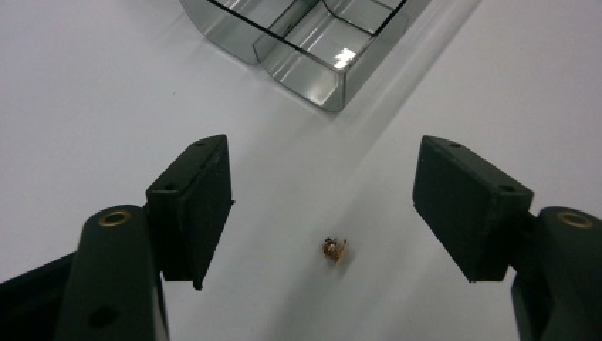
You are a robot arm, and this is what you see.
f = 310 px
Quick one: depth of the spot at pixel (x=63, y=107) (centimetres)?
approx. 21.1 cm
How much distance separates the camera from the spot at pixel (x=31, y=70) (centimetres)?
approx. 22.7 cm
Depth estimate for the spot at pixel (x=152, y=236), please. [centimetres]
approx. 7.2 cm
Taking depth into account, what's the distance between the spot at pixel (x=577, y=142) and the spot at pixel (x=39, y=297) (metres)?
approx. 0.224 m
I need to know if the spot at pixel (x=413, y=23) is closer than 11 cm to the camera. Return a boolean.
false
